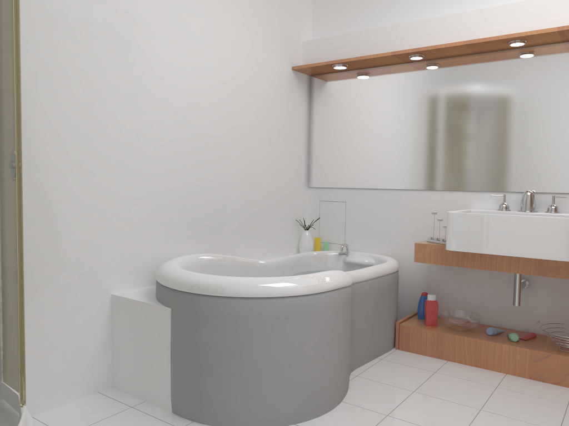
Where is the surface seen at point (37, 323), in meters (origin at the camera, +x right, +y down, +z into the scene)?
(-1.11, 0.50, 2.22)

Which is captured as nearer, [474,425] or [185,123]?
[474,425]

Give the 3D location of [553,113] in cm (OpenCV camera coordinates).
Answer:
(161, -59, 294)

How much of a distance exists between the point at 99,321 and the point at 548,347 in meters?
2.45

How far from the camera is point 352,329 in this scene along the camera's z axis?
109 inches

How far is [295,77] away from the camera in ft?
12.3

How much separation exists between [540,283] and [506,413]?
1.01 meters

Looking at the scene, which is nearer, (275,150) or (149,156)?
(149,156)

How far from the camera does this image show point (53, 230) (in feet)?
7.41

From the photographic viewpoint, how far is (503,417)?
2.29 meters

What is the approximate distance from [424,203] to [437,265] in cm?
44

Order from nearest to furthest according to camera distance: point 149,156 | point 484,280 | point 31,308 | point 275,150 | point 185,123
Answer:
point 31,308, point 149,156, point 185,123, point 484,280, point 275,150

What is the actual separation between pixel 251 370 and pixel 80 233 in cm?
105

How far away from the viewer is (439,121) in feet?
11.0

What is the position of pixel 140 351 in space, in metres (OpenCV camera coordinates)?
(-0.70, 0.68, 2.40)

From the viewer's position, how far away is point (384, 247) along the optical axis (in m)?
3.62

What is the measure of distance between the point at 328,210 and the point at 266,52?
128cm

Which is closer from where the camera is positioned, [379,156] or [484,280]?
[484,280]

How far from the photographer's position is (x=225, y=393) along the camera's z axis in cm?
214

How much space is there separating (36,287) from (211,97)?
149 cm

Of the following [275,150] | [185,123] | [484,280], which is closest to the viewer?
[185,123]

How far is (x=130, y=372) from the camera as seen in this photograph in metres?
2.46

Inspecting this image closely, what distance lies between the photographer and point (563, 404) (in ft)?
8.03
